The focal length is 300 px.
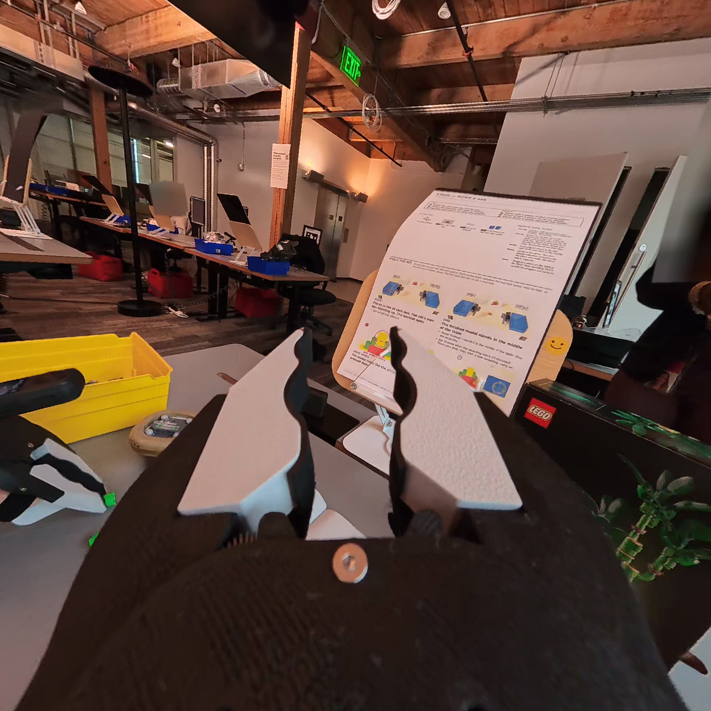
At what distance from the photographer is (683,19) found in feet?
8.13

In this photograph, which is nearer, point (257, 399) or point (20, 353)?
point (257, 399)

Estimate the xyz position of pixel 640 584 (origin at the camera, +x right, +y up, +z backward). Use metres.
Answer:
(0.252, -0.203, -0.264)

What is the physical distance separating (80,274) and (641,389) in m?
5.48

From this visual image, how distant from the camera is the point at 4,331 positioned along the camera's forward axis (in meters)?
2.10

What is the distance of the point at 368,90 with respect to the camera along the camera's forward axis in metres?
3.93

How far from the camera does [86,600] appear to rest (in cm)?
4.9

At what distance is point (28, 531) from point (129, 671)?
1.582 feet

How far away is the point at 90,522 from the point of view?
0.36 m

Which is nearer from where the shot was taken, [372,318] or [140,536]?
[140,536]

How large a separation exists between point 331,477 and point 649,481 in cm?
39.5

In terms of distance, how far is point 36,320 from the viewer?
2428 millimetres

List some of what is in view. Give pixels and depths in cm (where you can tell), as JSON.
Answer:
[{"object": "green brick", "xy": [109, 499]}, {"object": "person", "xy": [673, 346], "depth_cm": 77.7}, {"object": "stand", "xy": [366, 442], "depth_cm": 60.1}]

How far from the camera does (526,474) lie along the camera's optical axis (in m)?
0.07

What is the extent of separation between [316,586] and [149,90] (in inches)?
144.54

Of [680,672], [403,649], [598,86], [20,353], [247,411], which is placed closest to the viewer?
[403,649]

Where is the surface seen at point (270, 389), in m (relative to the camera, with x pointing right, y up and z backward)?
(-0.027, -0.011, -0.095)

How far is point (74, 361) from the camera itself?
0.58 metres
